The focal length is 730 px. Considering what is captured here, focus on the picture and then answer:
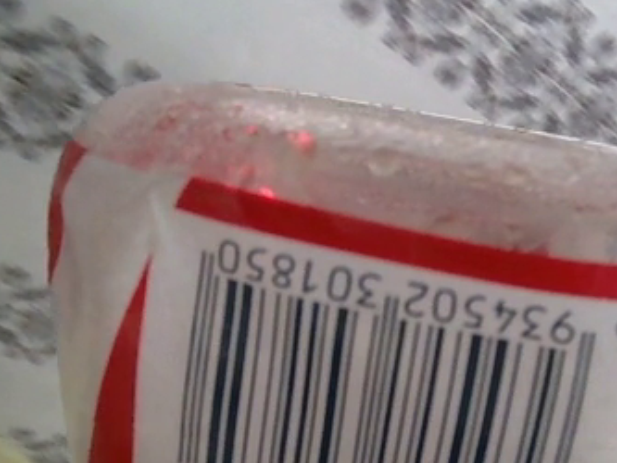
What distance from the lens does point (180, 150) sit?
62 millimetres

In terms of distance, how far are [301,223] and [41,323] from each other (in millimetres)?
393

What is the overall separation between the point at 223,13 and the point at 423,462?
28.6cm

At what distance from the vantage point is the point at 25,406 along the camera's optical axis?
0.461 m

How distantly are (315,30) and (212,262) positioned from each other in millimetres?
287

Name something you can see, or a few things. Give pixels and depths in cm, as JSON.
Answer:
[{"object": "red-labelled bottle", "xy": [384, 415], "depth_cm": 5.6}]

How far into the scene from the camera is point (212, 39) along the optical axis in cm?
32.4

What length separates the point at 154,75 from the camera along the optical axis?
330mm

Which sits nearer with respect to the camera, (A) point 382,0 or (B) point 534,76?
(A) point 382,0

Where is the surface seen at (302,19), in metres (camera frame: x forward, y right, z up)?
(0.325, -0.002, 0.090)

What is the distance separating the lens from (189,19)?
316mm

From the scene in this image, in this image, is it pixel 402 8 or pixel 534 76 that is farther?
pixel 534 76

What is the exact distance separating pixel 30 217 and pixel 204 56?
119 mm

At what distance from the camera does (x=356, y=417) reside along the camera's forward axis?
0.056 m

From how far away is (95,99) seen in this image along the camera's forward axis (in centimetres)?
33.2

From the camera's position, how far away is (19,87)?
0.321 m

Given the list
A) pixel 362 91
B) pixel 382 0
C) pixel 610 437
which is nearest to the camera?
pixel 610 437

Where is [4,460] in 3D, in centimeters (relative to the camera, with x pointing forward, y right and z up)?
(24.0, -9.9, -7.5)
